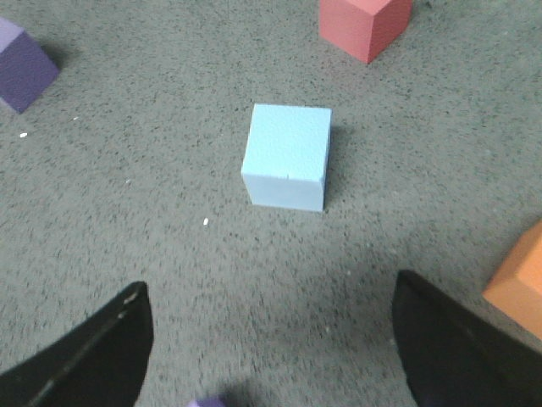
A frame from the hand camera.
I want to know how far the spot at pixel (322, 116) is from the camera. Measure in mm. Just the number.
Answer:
310
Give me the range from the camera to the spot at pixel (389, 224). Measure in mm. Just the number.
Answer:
332
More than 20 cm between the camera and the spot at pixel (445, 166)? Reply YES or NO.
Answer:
YES
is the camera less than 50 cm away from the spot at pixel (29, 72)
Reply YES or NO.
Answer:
YES
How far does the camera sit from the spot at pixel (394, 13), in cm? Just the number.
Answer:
37.1
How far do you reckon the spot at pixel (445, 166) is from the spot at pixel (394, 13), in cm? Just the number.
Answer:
14.3
